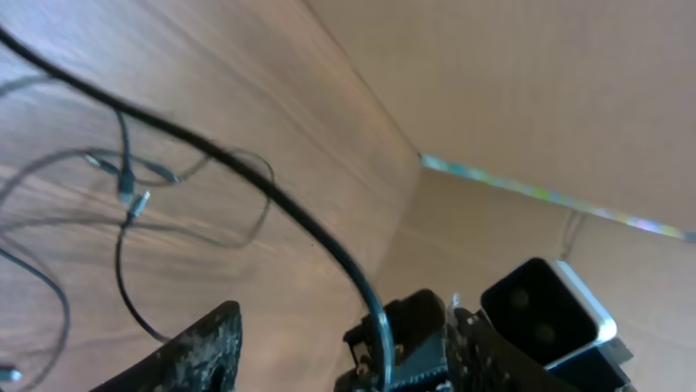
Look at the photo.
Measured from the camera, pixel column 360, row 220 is 0.892 metres away.
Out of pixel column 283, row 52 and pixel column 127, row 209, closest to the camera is pixel column 127, row 209.
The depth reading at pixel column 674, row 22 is 0.334 metres.
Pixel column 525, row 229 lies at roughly 0.923 metres from the camera.
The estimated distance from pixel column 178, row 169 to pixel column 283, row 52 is 0.237 metres.
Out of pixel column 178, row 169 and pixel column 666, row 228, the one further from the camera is pixel column 666, row 228.
